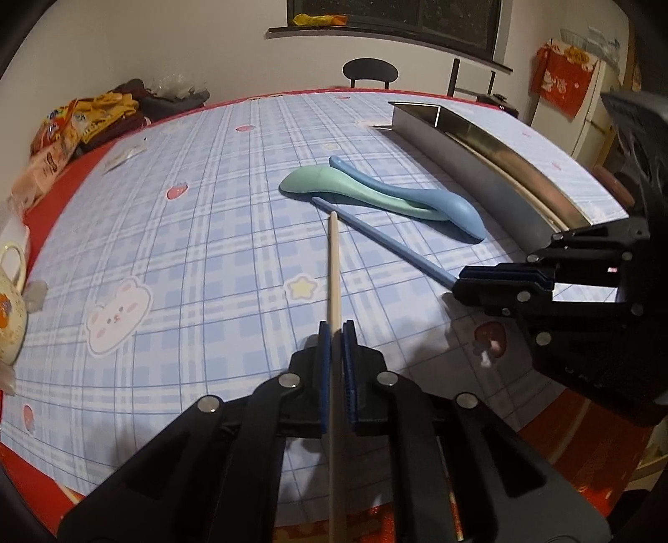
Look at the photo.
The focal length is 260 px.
From the viewpoint of this shot, is the green spoon near (330, 184) under 50cm away? (Y/N)
Y
What distance is the blue spoon near (443, 207) from the camera at?
18.0cm
Is the black chair near (370, 73) less than 70cm away from where the picture was taken? (Y/N)
N
Which would the camera see as farther away: the blue plaid cloth near (188, 251) or pixel (261, 322)?
the blue plaid cloth near (188, 251)
Check: the steel tray near (468, 167) nearer than 9cm to camera? (Y/N)
N
What's the depth to the beige chopstick near (334, 267)?
15.6cm
